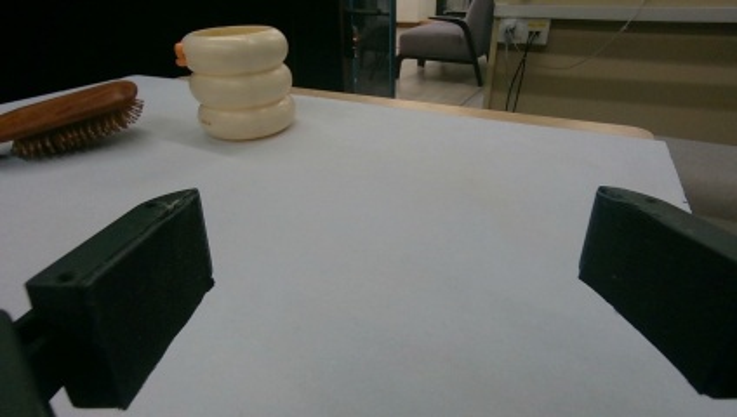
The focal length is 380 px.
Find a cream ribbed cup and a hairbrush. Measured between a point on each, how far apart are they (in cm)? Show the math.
Cream ribbed cup: at (237, 80), depth ≈ 35.6 cm
Hairbrush: at (68, 112), depth ≈ 35.0 cm
Offset in the image plane ≈ 15.9 cm
Depth offset = 35.6 - 35.0 = 0.6 cm
Distance = √(offset in the image plane² + depth offset²) = √(15.9² + 0.6²) = 15.9 cm
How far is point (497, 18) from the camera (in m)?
1.385
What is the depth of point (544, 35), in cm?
133.7
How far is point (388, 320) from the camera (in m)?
0.182
